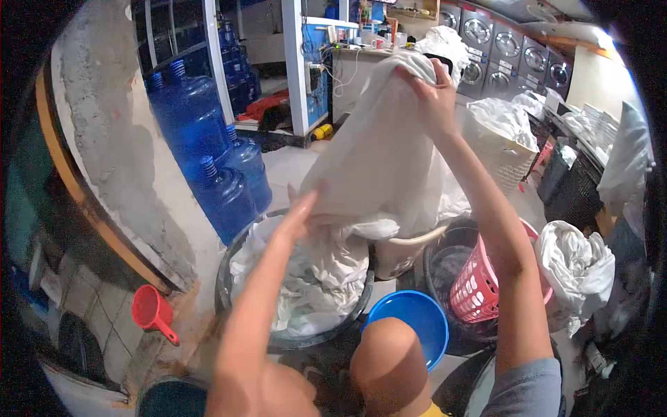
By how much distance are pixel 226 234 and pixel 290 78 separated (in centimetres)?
102.4

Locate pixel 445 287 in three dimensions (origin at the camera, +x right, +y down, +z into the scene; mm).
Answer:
(497, 312, 818)

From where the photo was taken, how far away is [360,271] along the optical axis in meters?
0.644

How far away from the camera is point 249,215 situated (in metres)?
0.849

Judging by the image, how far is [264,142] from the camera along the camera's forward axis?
154.1cm

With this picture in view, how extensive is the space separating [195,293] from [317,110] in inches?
56.20

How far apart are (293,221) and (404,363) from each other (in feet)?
1.044

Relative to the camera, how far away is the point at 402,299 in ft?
1.888

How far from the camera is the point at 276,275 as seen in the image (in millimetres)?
338

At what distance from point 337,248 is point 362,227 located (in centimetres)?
11.7

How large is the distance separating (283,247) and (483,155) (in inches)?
32.09

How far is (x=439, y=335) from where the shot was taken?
21.20 inches

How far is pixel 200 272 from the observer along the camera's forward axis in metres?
0.646

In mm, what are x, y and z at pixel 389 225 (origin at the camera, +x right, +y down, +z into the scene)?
(133, 20, 500)

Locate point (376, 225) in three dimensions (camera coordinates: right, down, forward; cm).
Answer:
(9.7, 1.9, 48.6)

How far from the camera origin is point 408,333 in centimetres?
31.5

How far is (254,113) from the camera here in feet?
5.637

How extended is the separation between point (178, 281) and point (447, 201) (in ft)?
2.852
